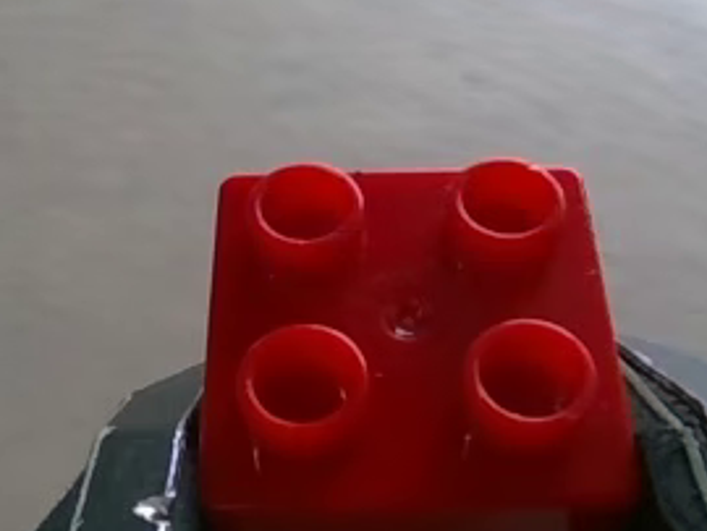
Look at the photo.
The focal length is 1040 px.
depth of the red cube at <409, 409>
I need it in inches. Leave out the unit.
2.9
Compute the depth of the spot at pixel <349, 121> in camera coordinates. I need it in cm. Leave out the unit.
16.1
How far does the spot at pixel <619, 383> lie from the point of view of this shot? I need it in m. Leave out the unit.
0.076
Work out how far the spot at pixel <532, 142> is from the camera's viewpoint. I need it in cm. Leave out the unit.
15.7
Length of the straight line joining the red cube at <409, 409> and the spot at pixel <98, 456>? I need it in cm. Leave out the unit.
2.2
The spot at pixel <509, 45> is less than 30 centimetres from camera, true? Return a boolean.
True
